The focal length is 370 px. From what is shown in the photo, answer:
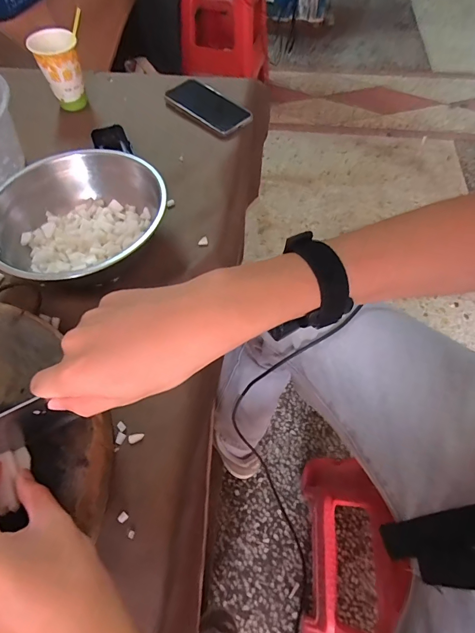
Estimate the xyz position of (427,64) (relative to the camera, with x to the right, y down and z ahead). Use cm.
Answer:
(107.6, -142.9, 209.7)

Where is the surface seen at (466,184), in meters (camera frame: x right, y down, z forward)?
(0.988, -0.572, 1.597)

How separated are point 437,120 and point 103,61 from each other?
153.2cm

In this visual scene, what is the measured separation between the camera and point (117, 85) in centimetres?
67.7

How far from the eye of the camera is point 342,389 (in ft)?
1.427

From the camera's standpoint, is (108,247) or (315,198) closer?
(108,247)

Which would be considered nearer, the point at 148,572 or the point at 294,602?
the point at 148,572

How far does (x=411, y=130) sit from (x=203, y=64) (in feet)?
3.374

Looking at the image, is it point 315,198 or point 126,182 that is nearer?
point 126,182

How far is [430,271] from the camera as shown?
0.279 metres

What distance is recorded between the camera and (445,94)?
6.246ft

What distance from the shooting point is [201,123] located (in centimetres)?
60.1

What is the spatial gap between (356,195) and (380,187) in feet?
0.391

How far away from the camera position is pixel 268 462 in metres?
0.991

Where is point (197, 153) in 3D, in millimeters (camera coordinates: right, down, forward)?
(-63, -256, 581)

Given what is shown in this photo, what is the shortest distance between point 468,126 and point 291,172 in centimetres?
91.1

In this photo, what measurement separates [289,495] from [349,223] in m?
1.050

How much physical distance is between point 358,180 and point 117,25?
1.113 metres

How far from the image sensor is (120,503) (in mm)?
330

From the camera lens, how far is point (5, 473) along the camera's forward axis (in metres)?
0.295

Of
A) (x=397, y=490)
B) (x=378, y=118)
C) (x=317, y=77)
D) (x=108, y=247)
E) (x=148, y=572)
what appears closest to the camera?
(x=148, y=572)

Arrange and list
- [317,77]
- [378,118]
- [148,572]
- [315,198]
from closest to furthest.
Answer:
1. [148,572]
2. [315,198]
3. [378,118]
4. [317,77]

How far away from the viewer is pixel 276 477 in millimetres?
973
